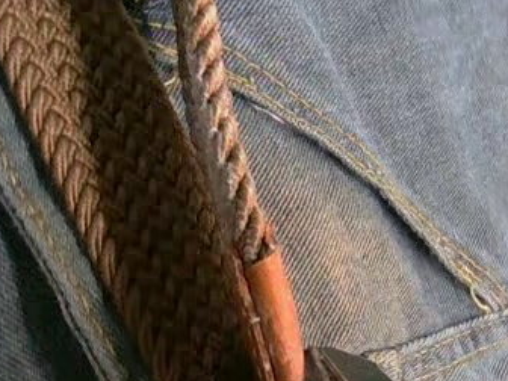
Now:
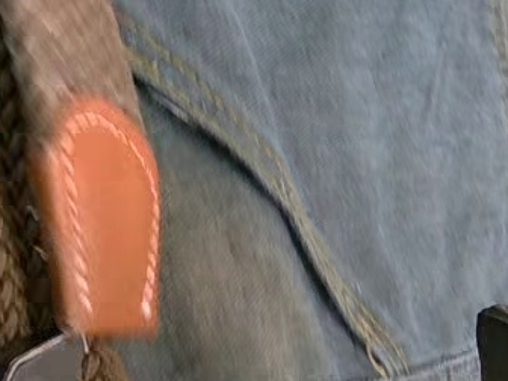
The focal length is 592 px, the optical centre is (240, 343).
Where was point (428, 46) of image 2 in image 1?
out of view
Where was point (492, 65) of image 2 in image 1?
out of view
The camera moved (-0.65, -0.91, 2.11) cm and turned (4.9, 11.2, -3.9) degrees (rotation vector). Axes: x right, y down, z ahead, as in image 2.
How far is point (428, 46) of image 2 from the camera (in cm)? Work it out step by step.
Same point in image 1: out of view, so can't triangulate
Depth by eye ≈ 19.8 cm
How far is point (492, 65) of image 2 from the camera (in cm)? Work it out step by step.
Same point in image 1: out of view, so can't triangulate
Depth by eye ≈ 22.8 cm
